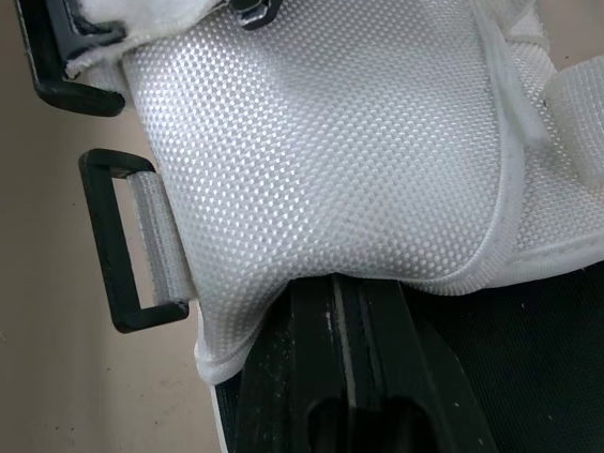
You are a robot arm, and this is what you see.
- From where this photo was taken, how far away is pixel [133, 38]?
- 73 mm.
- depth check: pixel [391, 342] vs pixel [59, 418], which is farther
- Pixel [59, 418].
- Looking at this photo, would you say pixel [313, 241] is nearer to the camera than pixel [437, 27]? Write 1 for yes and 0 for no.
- 1
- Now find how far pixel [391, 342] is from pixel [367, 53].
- 53 mm.
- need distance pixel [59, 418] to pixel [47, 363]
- 14 mm.
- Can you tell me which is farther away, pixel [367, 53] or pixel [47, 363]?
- Pixel [47, 363].
